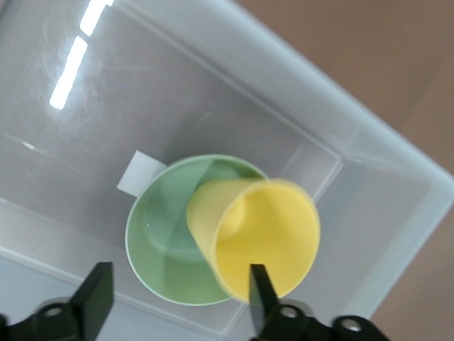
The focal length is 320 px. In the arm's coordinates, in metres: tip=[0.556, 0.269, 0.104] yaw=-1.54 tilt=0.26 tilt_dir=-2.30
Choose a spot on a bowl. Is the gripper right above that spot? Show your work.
Bowl: at (167, 235)
Spot straight below the gripper: (163, 194)
Offset right in the picture ≈ 0.001 m
Offset up in the picture ≈ -0.039 m
Picture right, in the arm's axes = (cos(yaw), sin(yaw)) = (cos(-1.54), sin(-1.54)) = (0.031, -1.000)
Picture up, in the arm's axes = (-sin(yaw), cos(yaw)) = (1.000, 0.031)
Move = offset right * picture right + offset up * picture up = 0.001 * (0.031, -1.000) + (-0.039) * (1.000, 0.031) = (-0.039, -0.002) m
Goal = tip + move = (0.556, 0.269) + (-0.039, -0.002) = (0.517, 0.267) m
Length of the move = sqrt((-0.039)^2 + (-0.002)^2) = 0.039 m
Lined up (within 0.02 m)? 0.039 >= 0.02, so no
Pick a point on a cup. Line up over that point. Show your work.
Cup: at (261, 230)
Spot straight below the gripper: (163, 194)
Offset right in the picture ≈ 0.073 m
Offset up in the picture ≈ -0.025 m
Picture right, in the arm's axes = (cos(yaw), sin(yaw)) = (cos(-1.54), sin(-1.54)) = (0.031, -1.000)
Picture up, in the arm's axes = (-sin(yaw), cos(yaw)) = (1.000, 0.031)
Move = offset right * picture right + offset up * picture up = 0.073 * (0.031, -1.000) + (-0.025) * (1.000, 0.031) = (-0.023, -0.074) m
Goal = tip + move = (0.556, 0.269) + (-0.023, -0.074) = (0.533, 0.195) m
Length of the move = sqrt((-0.023)^2 + (-0.074)^2) = 0.077 m
Lined up to begin with (within 0.02 m)? 0.077 >= 0.02, so no
